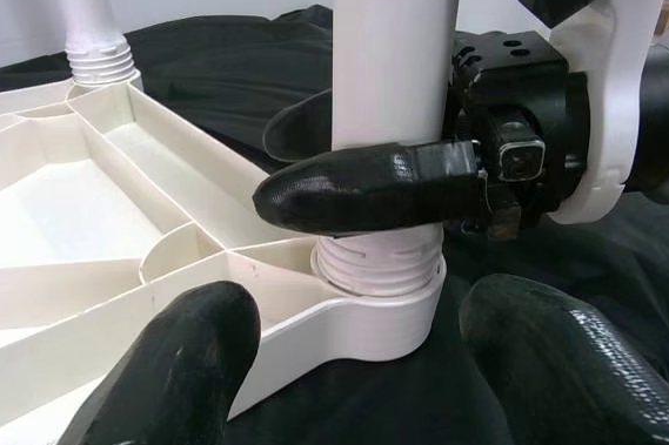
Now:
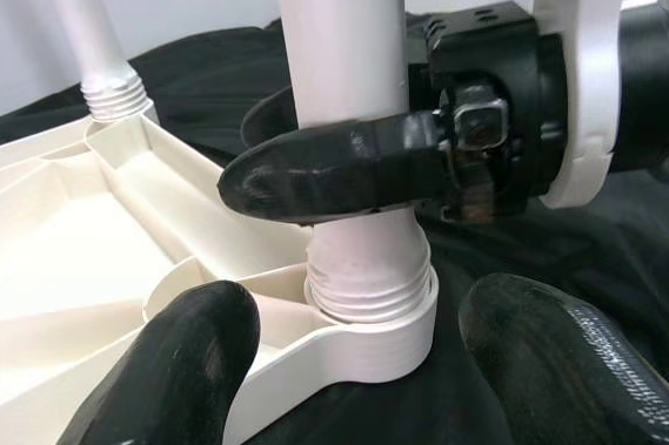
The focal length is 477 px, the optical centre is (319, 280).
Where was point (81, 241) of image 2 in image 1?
[60, 204]
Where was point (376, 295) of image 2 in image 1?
[388, 270]
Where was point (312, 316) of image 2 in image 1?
[318, 288]
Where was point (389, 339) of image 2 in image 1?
[397, 315]
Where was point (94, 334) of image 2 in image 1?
[81, 294]
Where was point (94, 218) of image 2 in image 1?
[74, 183]
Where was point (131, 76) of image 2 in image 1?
[120, 43]
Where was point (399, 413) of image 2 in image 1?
[397, 393]
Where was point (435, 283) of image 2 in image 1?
[443, 263]
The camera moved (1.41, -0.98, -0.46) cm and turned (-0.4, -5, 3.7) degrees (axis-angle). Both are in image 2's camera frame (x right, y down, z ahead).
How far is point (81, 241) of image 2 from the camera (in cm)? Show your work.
In image 1: (60, 204)
Lens distortion: small
Corrected for the turn = (60, 204) rotated by (0.4, 5, -3.7) degrees = (107, 219)
Parallax in x = 107 − 81 = 26 px
Pixels from centre = 107 − 319 = -212 px
Depth = (focal length × move right − pixels from centre × move ahead) / parallax = (477 × 1.41 − (-212) × (-0.46)) / 26 = (672.57 − 97.52) / 26 = 575.05 / 26 = 22.1 cm
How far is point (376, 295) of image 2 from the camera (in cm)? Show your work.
In image 1: (388, 270)
Lens distortion: small
Corrected for the turn = (388, 270) rotated by (0.4, 5, -3.7) degrees = (430, 261)
Parallax in x = 430 − 376 = 54 px
Pixels from centre = 430 − 319 = 111 px
Depth = (focal length × move right − pixels from centre × move ahead) / parallax = (477 × 1.41 − 111 × (-0.46)) / 54 = (672.57 − (-51.06)) / 54 = 723.63 / 54 = 13.4 cm
